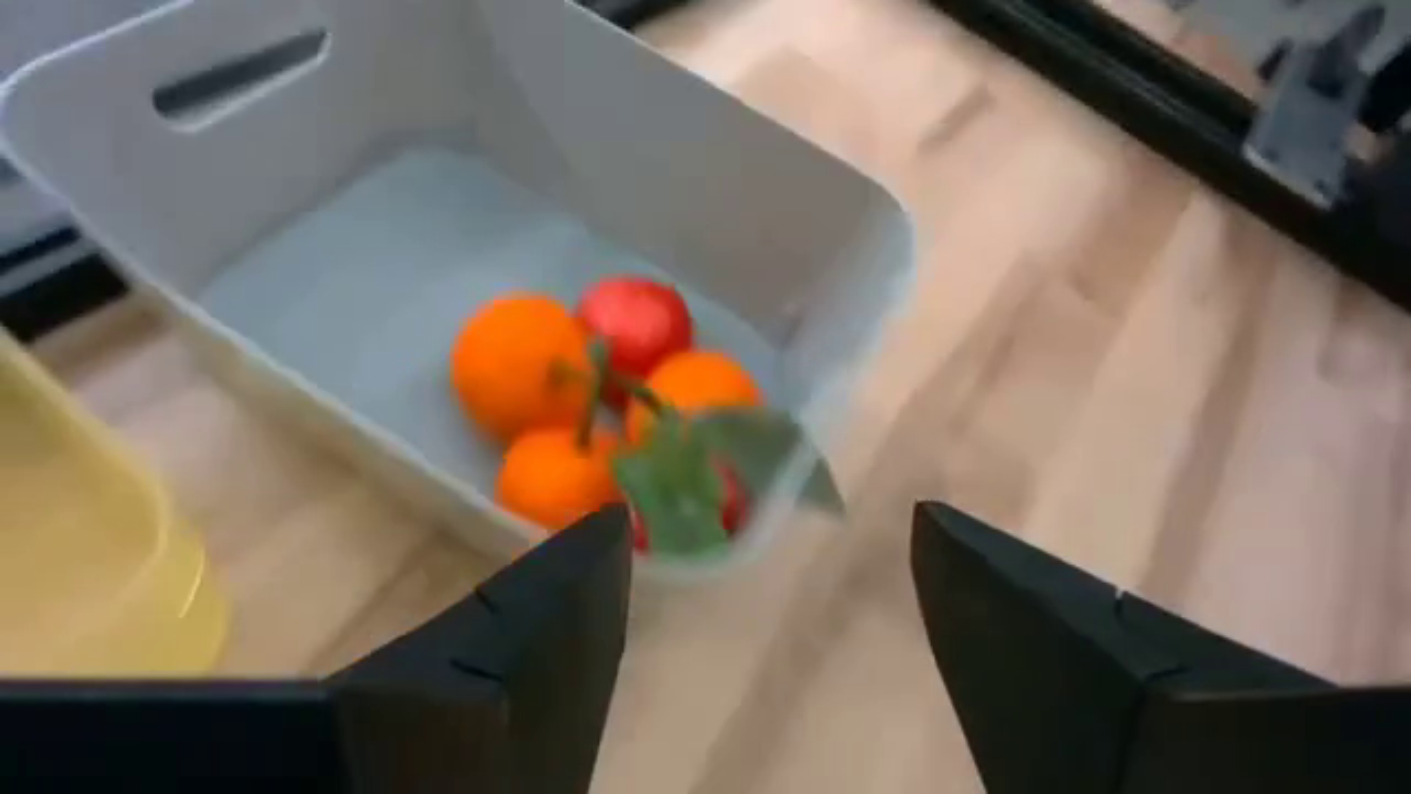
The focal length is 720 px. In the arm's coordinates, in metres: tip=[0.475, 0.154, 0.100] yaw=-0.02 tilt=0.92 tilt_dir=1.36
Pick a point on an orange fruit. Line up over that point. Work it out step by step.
Orange fruit: pixel (521, 338)
Where the gripper would land: (658, 671)
Offset right in the picture ≈ -0.049 m
Offset up in the picture ≈ 0.082 m
Picture right, in the arm's axes = (cos(yaw), sin(yaw)) = (cos(-0.02), sin(-0.02)) = (1.000, -0.020)
Picture up, in the arm's axes = (-sin(yaw), cos(yaw)) = (0.020, 1.000)
Move = offset right * picture right + offset up * picture up = -0.049 * (1.000, -0.020) + 0.082 * (0.020, 1.000) = (-0.047, 0.083) m
Target = tip + move = (0.475, 0.154) + (-0.047, 0.083) = (0.428, 0.237) m
Distance to move = sqrt((-0.047)^2 + 0.083^2) = 0.095 m
Already lined up (within 0.02 m)? 0.095 >= 0.02, so no
